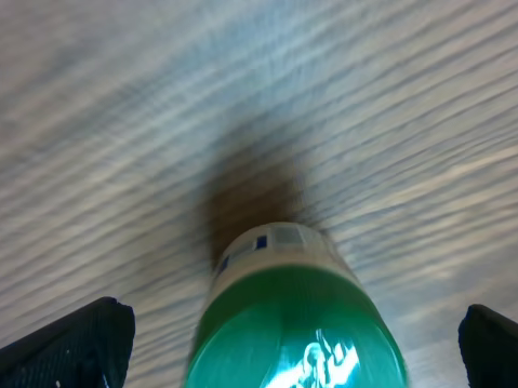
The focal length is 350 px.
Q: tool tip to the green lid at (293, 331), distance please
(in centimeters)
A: 0.4
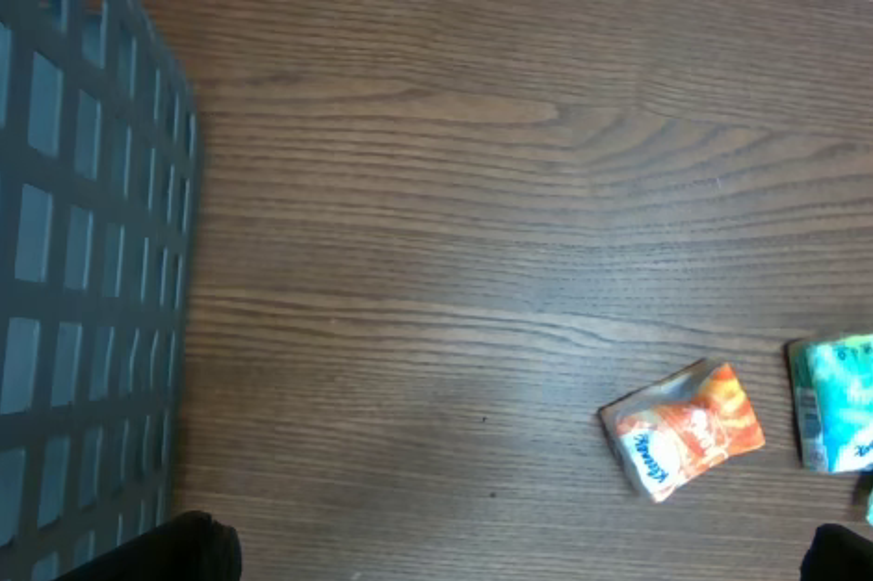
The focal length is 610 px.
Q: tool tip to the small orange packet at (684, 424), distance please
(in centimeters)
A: 23.9
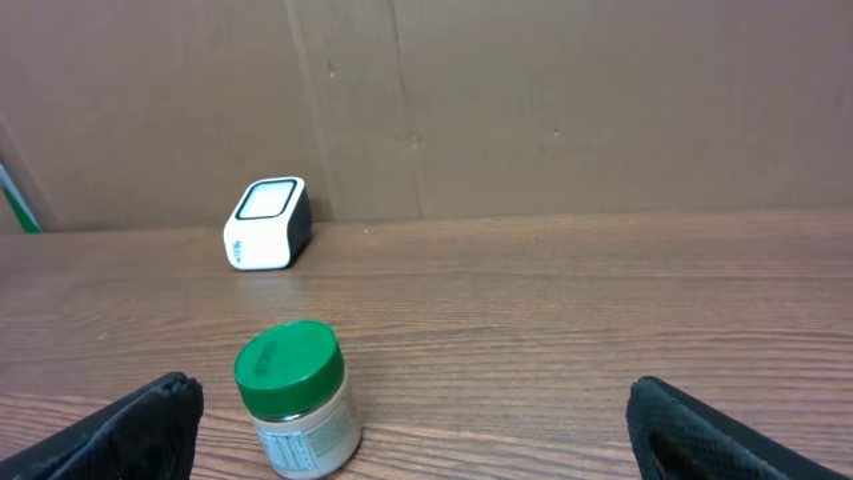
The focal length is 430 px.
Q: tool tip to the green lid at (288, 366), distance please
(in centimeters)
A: 19.2
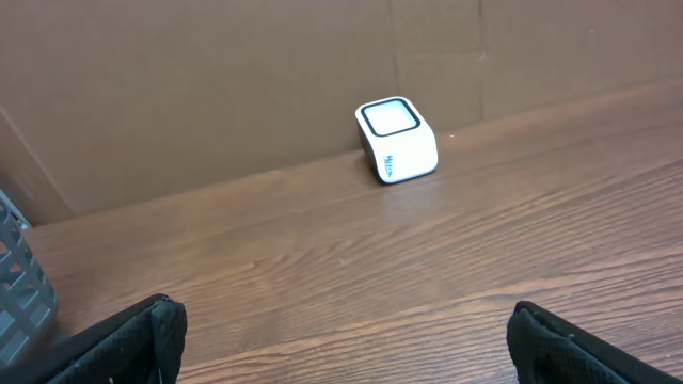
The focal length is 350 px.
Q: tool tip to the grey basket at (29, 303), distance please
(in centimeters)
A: 36.0
